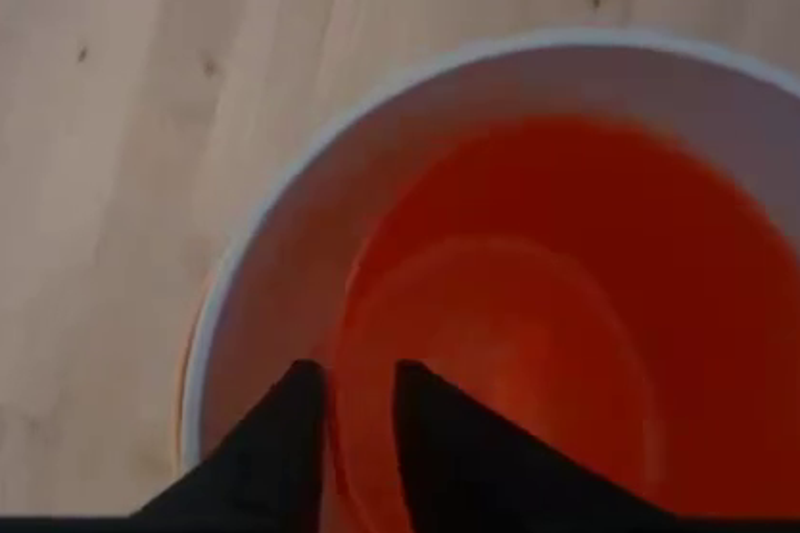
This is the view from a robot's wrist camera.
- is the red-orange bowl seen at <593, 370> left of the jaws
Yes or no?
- No
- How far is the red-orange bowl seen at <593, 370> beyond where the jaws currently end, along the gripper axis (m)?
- Around 0.050 m to go.
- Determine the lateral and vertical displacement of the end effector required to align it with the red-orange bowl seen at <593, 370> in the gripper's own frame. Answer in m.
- Move 0.065 m right and 0.023 m down.
